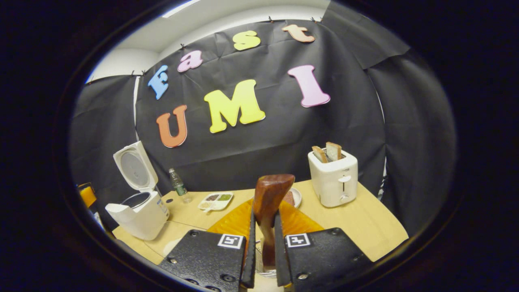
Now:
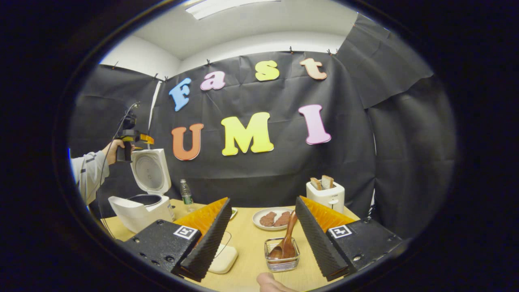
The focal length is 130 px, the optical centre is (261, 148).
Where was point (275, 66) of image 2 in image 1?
[255, 35]
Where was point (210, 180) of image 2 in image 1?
[203, 163]
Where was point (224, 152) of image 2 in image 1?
[212, 130]
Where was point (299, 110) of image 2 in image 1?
[288, 72]
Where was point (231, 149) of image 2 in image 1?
[219, 125]
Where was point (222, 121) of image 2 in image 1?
[205, 98]
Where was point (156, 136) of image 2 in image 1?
[142, 129]
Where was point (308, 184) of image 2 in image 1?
[310, 155]
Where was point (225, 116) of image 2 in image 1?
[207, 92]
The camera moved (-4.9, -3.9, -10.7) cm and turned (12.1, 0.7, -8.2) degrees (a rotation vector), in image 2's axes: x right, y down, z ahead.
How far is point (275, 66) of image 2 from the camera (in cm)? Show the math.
Same point in image 1: (255, 35)
Lens distortion: too large to triangulate
Depth by eye ≈ 92.1 cm
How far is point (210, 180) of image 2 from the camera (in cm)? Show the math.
Same point in image 1: (203, 163)
Lens distortion: too large to triangulate
Depth by eye ≈ 87.0 cm
